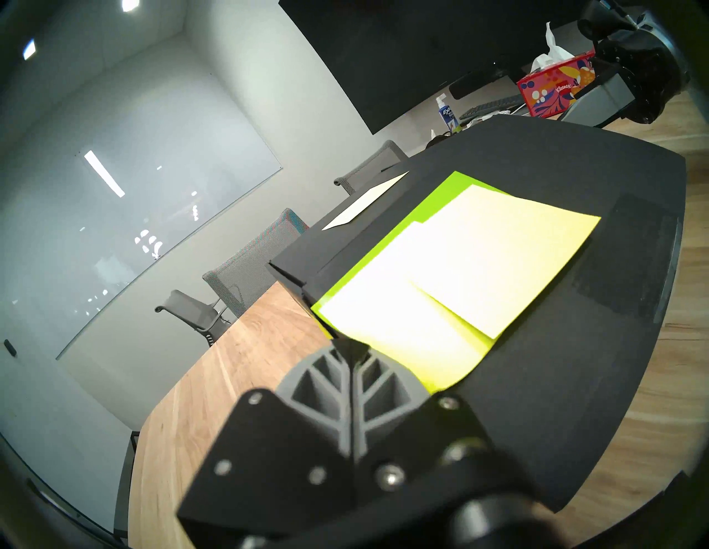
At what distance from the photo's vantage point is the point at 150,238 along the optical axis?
215.5cm

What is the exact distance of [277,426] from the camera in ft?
0.213

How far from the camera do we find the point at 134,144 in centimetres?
204.9

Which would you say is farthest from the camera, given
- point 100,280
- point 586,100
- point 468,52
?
point 100,280

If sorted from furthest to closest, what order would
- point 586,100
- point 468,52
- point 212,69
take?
point 212,69 → point 468,52 → point 586,100

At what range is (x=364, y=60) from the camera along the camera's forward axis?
1.235 m

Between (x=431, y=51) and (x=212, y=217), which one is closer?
(x=431, y=51)

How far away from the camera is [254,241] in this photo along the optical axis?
1.051m

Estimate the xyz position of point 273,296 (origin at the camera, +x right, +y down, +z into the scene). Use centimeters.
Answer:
(-24.2, 7.5, 81.9)

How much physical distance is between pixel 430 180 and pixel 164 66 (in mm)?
3311

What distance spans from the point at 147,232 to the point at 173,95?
4.379ft

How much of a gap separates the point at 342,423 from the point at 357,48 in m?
1.618

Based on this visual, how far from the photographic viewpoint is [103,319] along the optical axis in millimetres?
1950

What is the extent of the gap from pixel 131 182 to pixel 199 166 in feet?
2.027

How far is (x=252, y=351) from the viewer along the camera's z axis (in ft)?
1.890

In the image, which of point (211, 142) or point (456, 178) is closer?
point (456, 178)

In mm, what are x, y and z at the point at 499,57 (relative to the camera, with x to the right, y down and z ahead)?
(552, -807, 853)

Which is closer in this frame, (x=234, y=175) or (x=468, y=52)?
(x=468, y=52)

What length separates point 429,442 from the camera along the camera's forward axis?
5.7 cm

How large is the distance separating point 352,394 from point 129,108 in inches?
125.46

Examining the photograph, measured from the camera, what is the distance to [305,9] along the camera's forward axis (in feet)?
3.902

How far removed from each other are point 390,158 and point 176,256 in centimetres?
202.7

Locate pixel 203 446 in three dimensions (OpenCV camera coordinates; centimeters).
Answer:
(-23.6, 27.7, 38.1)
